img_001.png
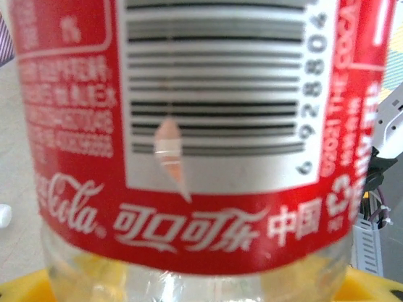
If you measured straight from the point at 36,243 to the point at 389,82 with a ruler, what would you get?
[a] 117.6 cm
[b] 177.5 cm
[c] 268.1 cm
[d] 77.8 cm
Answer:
d
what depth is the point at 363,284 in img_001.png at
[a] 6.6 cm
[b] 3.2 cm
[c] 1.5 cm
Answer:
a
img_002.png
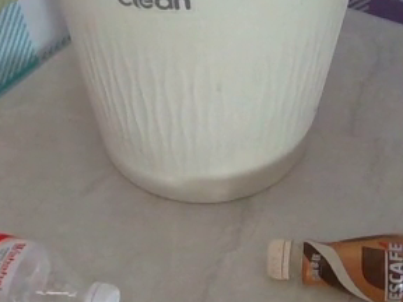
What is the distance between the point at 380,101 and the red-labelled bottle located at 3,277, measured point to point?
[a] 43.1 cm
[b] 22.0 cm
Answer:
a
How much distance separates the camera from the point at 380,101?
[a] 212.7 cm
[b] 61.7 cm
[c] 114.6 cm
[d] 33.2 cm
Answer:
b
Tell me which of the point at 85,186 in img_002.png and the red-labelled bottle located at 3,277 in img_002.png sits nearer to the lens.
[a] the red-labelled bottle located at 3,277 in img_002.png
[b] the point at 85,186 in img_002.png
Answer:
a
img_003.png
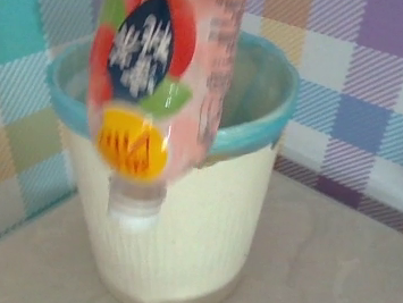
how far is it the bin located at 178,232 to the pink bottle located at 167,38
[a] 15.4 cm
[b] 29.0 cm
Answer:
b
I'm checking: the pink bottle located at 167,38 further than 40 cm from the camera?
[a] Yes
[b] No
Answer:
b
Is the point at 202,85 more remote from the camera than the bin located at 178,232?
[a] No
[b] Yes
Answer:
a
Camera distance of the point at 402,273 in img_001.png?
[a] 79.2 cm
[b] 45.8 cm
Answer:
b
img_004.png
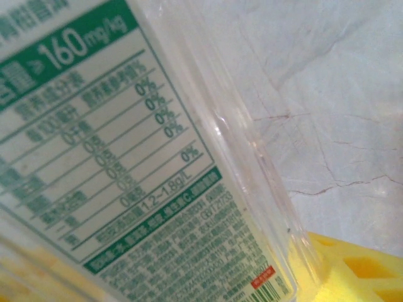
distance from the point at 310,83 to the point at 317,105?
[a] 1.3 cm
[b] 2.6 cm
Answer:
a
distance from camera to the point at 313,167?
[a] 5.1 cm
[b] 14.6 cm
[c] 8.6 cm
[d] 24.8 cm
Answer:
b
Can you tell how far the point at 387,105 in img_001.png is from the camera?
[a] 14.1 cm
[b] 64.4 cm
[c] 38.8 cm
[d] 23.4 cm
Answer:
c
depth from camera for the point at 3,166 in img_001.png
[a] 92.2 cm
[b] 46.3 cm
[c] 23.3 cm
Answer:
b
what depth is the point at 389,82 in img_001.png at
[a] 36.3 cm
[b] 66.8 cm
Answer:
b
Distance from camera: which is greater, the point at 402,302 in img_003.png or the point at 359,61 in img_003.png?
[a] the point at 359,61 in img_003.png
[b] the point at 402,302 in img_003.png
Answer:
a
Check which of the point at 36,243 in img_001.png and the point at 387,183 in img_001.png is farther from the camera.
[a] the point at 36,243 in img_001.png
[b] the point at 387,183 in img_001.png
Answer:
b
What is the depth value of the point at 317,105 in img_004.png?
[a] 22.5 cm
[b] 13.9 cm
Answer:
b
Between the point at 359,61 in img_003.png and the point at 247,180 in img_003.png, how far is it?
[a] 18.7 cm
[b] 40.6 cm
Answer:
b
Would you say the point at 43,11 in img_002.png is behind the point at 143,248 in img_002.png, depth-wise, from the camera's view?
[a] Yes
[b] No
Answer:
a
